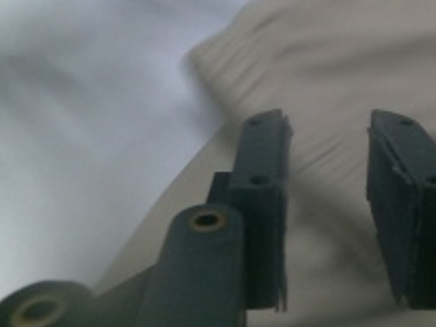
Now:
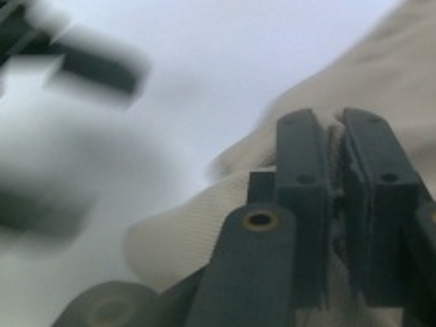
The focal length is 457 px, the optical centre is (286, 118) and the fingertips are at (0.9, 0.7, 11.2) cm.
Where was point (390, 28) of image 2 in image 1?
out of view
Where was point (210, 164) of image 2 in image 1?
[184, 57]
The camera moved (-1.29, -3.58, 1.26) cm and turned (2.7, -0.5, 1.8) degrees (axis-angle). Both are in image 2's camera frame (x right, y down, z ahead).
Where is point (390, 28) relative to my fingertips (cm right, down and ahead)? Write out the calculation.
Match in image 1: out of view, so can't triangulate
Estimated depth ≈ 26.4 cm
Right of the camera = (x - centre x) · depth / focal length = (390 - 286) · 26.4 / 457 = 6.0 cm
Down from the camera = (y - centre y) · depth / focal length = (28 - 118) · 26.4 / 457 = -5.2 cm
From the fingertips = (right, down, depth) - fingertips = (6.0, -5.2, 26.4) - (0.9, 0.7, 11.2) = (5.1, -5.9, 15.2) cm
Between the fingers? no
